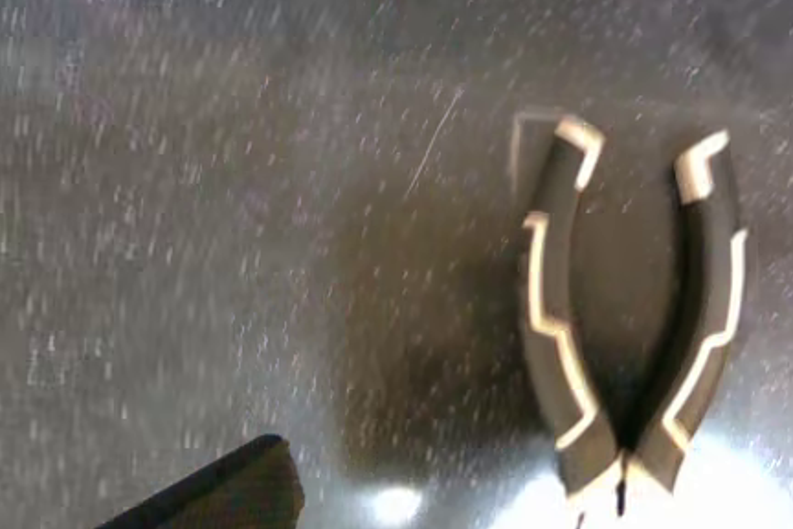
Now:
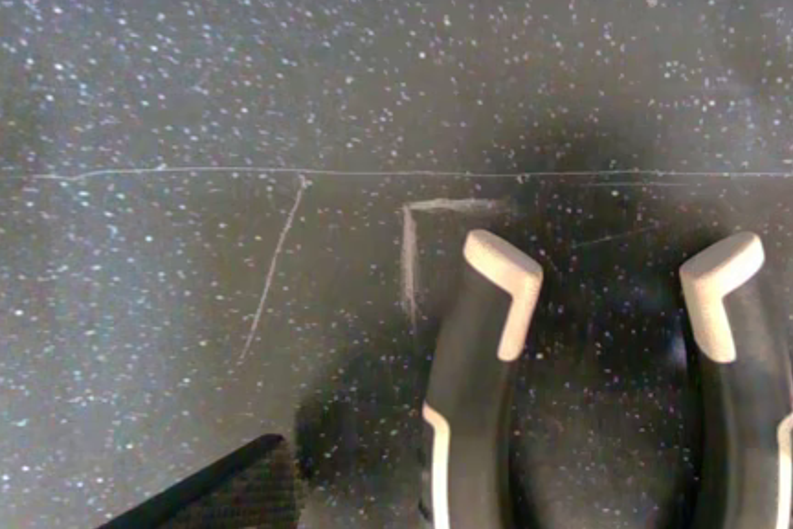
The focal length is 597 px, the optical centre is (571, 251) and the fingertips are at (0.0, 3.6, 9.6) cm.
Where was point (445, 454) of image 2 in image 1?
[542, 238]
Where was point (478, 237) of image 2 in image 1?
[567, 121]
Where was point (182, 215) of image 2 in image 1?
[381, 106]
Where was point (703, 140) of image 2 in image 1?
[691, 91]
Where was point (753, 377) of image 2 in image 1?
[720, 207]
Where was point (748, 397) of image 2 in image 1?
[718, 218]
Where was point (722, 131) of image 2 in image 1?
[702, 87]
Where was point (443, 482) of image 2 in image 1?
[538, 253]
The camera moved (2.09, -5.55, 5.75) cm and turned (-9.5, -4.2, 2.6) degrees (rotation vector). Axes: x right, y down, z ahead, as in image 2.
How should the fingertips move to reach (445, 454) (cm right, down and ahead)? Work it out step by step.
Same point in image 1: (542, 238)
Lens distortion: small
With the camera's turn undone = (542, 238) rotated by (9.5, 4.2, -2.6) degrees = (583, 138)
Disparity in y = 138 - 454 = -316 px
Pixels from centre = 138 - 251 = -113 px
Depth = (focal length · move down - pixels from centre · move ahead) / disparity = (597 · (-5.55) - (-113) · 5.75) / (-316) = (-3313.35 - (-649.75)) / (-316) = -2663.6 / (-316) = 8.4 cm
Right of the camera = (x - centre x) · depth / focal length = (445 - 571) · 8.4 / 597 = -1.8 cm
Down from the camera = (y - centre y) · depth / focal length = (454 - 251) · 8.4 / 597 = 2.9 cm
Offset = (right, down, depth) - fingertips = (-1.8, 2.9, 8.4) - (0.0, 3.6, 9.6) = (-1.8, -0.7, -1.2) cm
Between the fingers? maybe
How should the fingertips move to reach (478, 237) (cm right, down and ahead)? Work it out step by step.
Same point in image 1: (567, 121)
Lens distortion: small
With the camera's turn undone = (567, 121) rotated by (9.5, 4.2, -2.6) degrees = (603, 11)
Disparity in y = 11 - 237 = -226 px
Pixels from centre = 11 - 251 = -240 px
Depth = (focal length · move down - pixels from centre · move ahead) / disparity = (597 · (-5.55) - (-240) · 5.75) / (-226) = (-3313.35 - (-1380)) / (-226) = -1933.35 / (-226) = 8.6 cm
Right of the camera = (x - centre x) · depth / focal length = (478 - 571) · 8.6 / 597 = -1.3 cm
Down from the camera = (y - centre y) · depth / focal length = (237 - 251) · 8.6 / 597 = -0.2 cm
Offset = (right, down, depth) - fingertips = (-1.3, -0.2, 8.6) - (0.0, 3.6, 9.6) = (-1.3, -3.8, -1.0) cm
Between the fingers? no
